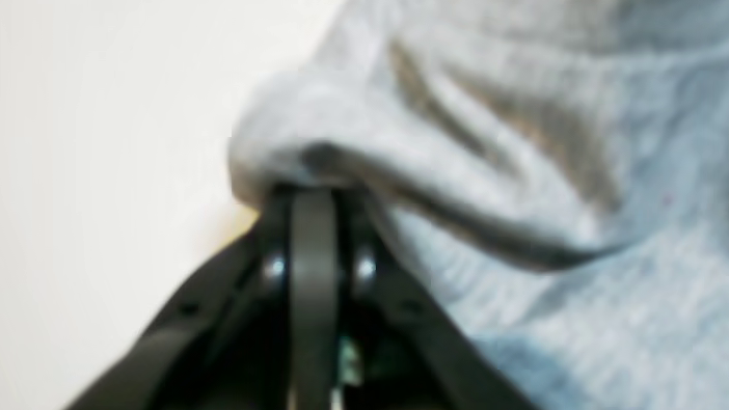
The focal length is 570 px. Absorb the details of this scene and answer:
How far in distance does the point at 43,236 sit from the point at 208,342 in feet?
0.357

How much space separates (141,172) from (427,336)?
0.333ft

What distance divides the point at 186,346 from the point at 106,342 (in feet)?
0.318

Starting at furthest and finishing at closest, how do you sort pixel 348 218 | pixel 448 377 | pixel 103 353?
pixel 103 353, pixel 348 218, pixel 448 377

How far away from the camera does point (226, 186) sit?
143mm

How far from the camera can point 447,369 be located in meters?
0.073

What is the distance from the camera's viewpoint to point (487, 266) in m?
0.122

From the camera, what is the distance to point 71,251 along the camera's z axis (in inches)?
6.17

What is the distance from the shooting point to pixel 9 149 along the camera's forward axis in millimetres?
160

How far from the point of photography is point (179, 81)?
5.70 inches

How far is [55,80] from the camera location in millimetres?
154

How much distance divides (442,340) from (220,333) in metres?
0.032

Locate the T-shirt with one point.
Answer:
(672,184)

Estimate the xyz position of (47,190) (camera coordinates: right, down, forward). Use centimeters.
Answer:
(-9.3, -0.4, 15.8)

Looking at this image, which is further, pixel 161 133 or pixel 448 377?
pixel 161 133

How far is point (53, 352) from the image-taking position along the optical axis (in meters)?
0.160

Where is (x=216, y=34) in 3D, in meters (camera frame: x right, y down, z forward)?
(-0.037, -0.042, 0.141)
